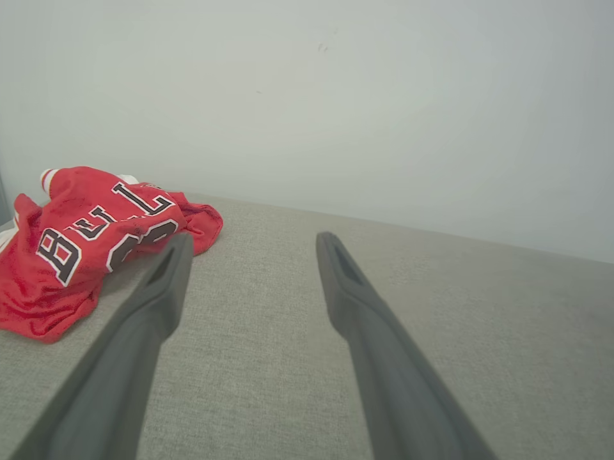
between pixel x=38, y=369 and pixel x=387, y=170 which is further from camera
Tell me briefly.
Farther: pixel x=387, y=170
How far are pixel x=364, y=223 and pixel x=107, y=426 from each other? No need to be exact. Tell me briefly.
Roughly 0.49 metres in a straight line.
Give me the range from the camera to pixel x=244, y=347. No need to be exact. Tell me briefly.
Estimated at 0.25 metres.
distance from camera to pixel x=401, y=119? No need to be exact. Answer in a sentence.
I'd say 0.63 metres.
